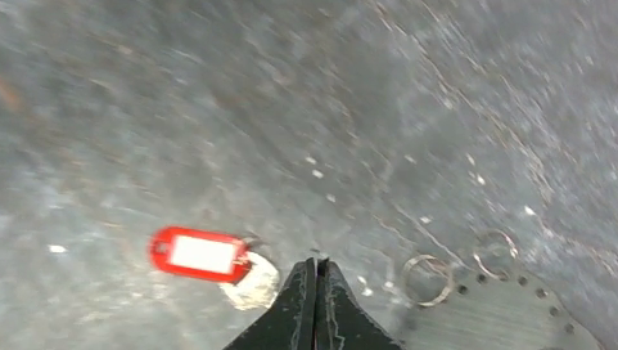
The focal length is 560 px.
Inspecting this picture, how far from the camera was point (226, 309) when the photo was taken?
0.256m

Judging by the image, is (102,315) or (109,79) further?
(109,79)

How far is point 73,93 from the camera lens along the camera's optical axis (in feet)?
0.952

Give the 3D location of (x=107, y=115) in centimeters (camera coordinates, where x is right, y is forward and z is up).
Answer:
(-10.2, 28.6, 3.0)

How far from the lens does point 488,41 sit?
0.911ft

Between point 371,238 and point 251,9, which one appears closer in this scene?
point 371,238

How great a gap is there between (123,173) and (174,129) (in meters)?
0.033

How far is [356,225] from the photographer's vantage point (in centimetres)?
26.0

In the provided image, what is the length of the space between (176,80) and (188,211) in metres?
0.068

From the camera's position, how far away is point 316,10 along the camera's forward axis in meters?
0.290

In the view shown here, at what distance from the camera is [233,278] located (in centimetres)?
25.5

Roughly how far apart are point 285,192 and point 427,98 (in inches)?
3.26

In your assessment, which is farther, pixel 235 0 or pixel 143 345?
pixel 235 0

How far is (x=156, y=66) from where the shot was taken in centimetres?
29.0

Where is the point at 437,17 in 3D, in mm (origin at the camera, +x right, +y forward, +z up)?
(65, 283, 79)

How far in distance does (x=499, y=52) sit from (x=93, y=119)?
20.6cm

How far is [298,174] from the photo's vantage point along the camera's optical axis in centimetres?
26.9

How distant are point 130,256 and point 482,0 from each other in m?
0.215

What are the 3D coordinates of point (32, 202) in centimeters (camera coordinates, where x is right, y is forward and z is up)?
(-13.7, 27.7, -1.4)

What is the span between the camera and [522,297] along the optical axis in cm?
24.6

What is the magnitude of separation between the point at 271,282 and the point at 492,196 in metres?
0.111
